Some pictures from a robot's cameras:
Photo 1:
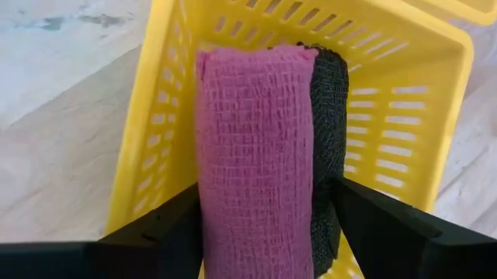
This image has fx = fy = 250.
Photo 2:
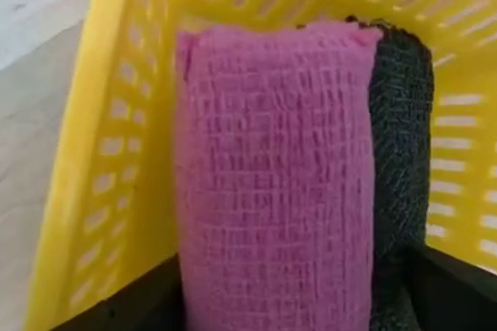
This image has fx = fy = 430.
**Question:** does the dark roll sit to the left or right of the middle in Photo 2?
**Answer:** right

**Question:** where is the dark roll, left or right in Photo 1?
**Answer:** right

